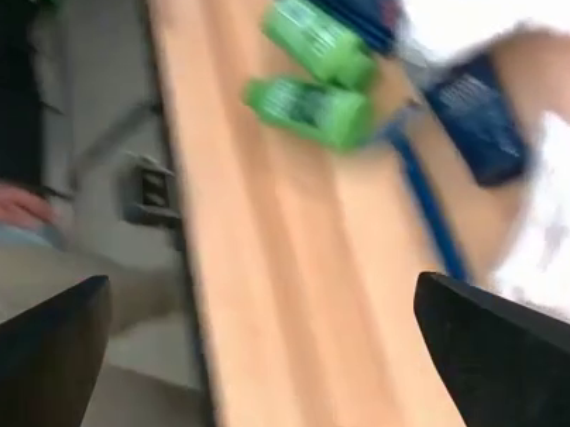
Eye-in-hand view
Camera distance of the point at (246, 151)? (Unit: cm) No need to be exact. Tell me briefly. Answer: 35 cm or so.
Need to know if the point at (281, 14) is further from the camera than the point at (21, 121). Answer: No
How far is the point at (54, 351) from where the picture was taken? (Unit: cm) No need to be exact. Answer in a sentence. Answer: It's about 7 cm away.
